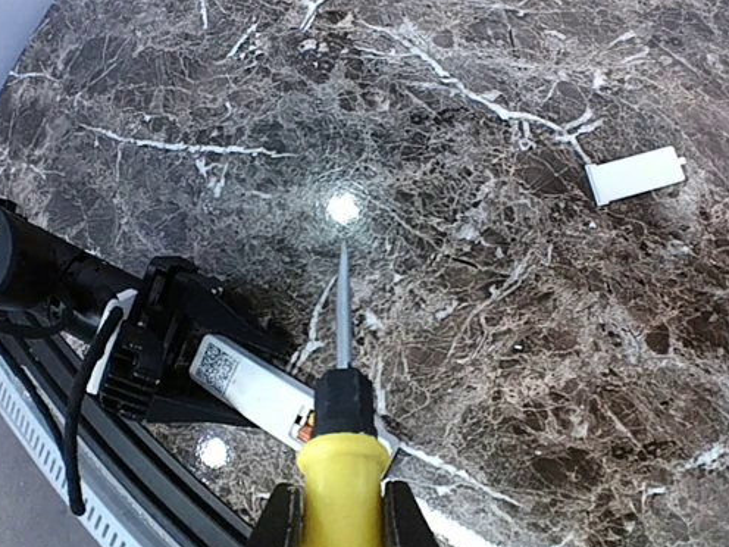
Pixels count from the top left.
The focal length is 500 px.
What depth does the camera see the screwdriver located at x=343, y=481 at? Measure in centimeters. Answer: 8.8 cm
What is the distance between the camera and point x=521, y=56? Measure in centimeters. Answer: 31.4 cm
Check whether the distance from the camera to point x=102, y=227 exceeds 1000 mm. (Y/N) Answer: N
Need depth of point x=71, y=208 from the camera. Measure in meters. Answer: 0.438 m
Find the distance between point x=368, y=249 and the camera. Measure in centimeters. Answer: 32.7 cm
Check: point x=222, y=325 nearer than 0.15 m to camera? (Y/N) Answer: N
